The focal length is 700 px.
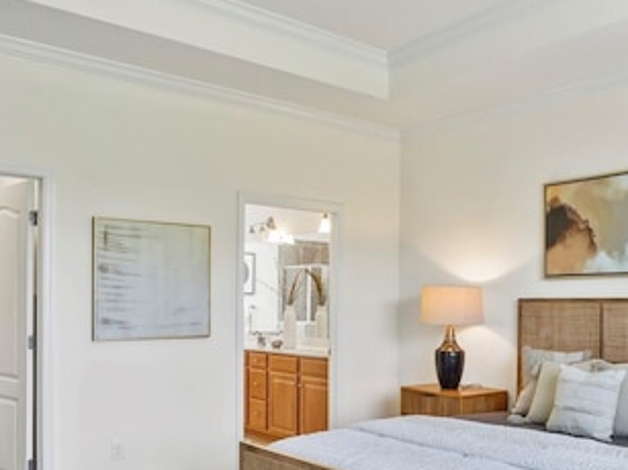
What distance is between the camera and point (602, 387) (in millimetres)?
3144

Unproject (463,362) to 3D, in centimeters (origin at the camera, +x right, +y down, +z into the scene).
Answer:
(105, 90, 472)

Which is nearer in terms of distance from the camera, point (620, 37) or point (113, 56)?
point (620, 37)

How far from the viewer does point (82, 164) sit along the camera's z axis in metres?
4.37

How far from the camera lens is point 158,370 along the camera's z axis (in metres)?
4.53

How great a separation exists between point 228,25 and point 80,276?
1.68m

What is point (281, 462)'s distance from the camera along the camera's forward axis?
306 cm

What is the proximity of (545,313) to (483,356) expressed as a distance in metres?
0.67

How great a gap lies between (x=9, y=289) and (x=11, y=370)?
0.49 metres

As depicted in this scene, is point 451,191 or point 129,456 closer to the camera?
point 129,456

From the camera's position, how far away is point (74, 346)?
4.26 m

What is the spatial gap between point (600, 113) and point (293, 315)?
3702 millimetres

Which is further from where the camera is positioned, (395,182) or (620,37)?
(395,182)

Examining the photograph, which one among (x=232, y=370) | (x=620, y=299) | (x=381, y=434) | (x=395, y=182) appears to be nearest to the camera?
(x=381, y=434)

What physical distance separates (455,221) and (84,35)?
2693mm

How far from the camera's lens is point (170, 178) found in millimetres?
4655

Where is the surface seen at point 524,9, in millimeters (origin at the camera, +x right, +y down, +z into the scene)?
(1164, -1239, 3805)

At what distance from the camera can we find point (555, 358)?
155 inches

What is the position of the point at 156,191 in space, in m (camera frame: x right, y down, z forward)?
(-0.96, -0.26, 4.60)

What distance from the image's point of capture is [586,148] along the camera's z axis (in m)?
4.24

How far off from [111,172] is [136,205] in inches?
9.3

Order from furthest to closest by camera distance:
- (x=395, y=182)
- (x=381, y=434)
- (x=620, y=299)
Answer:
(x=395, y=182), (x=620, y=299), (x=381, y=434)

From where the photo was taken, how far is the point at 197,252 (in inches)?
185
